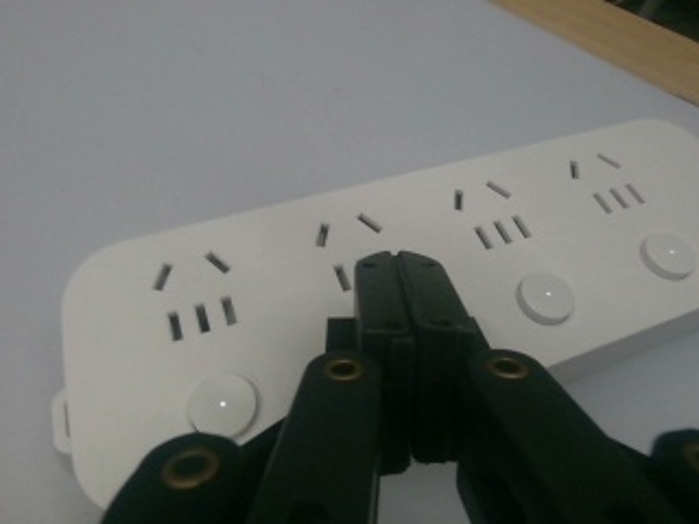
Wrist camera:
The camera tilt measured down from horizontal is 57°.
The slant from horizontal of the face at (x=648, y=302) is 0°.
